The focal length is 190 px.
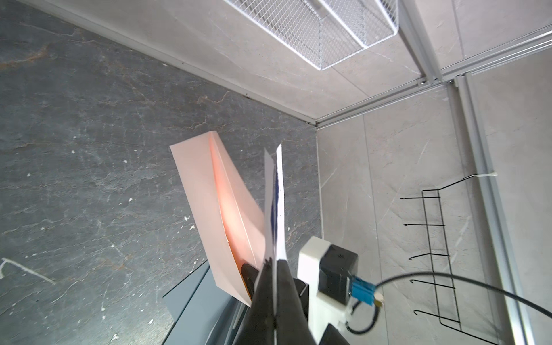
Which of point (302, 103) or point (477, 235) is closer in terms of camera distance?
point (477, 235)

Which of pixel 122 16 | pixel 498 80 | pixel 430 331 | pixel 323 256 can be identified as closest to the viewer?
pixel 323 256

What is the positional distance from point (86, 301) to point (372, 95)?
889 millimetres

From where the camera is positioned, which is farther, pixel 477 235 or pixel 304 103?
pixel 304 103

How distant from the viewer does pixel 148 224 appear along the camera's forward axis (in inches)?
15.15

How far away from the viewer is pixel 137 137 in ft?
1.29

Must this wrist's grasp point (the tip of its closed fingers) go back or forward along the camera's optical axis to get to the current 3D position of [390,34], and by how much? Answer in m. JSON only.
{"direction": "forward", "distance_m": 0.178}

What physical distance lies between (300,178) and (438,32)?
51.3 cm

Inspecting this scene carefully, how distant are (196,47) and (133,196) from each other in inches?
13.51

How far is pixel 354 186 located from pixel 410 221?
21.2cm

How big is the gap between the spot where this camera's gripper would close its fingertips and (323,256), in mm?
82

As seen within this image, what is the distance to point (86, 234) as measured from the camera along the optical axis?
0.33 m

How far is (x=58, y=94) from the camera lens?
0.33 metres

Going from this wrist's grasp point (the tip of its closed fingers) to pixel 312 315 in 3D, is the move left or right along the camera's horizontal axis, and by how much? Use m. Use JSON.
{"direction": "right", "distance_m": 0.035}

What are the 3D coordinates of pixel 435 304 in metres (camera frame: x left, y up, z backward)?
(-0.459, -0.376, -0.553)

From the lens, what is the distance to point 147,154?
0.40 meters

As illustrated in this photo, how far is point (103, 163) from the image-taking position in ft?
1.16

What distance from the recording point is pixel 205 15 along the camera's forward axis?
389 millimetres

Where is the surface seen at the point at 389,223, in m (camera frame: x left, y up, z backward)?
(-0.390, -0.187, -0.659)

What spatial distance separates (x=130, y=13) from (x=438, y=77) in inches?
30.63

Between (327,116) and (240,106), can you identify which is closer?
(240,106)

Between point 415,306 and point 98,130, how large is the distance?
913mm

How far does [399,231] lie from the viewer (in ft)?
2.08

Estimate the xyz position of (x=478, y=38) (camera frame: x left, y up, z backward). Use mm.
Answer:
(-487, 282, -460)

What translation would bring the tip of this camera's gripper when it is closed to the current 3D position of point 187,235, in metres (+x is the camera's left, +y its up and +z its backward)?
(0.196, -0.096, -0.334)

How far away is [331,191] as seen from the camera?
0.84 m

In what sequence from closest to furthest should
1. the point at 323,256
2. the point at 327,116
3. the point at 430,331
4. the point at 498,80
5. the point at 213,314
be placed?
the point at 323,256 < the point at 213,314 < the point at 498,80 < the point at 430,331 < the point at 327,116
